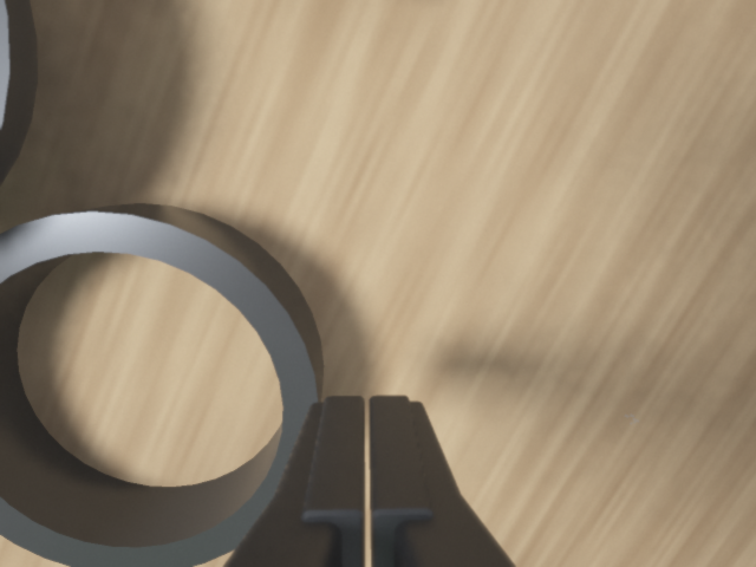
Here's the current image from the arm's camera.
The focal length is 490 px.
Prompt: whats the distance to the roll of tape at (104, 506) from the gripper fingers
Report lengths in cm.
Response: 8.8 cm

Prompt: Teleop check — nudging the hand 9 cm forward, would it still be short of pixel (389, 88)?
Response: no

Prompt: Q: how far are the fingertips from pixel (634, 484)? Report lengths in cm.
Response: 10.8 cm

